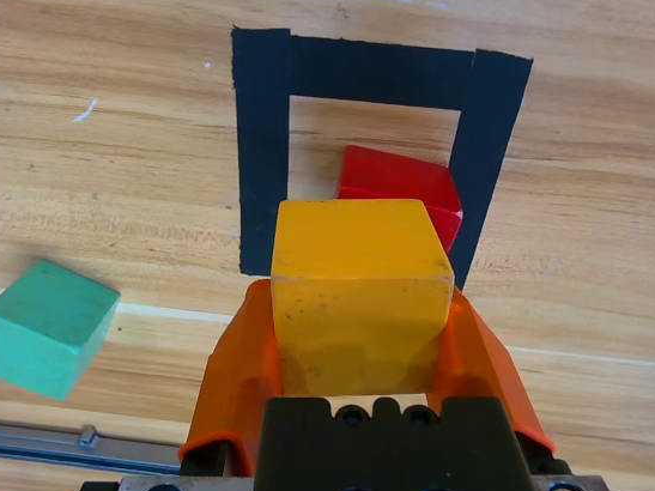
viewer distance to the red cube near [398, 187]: 15.4 centimetres.
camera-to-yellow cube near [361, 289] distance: 10.5 centimetres.
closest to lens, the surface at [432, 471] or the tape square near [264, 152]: The surface at [432, 471].
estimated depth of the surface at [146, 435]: 29.3 centimetres.
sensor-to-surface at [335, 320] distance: 11.0 centimetres.
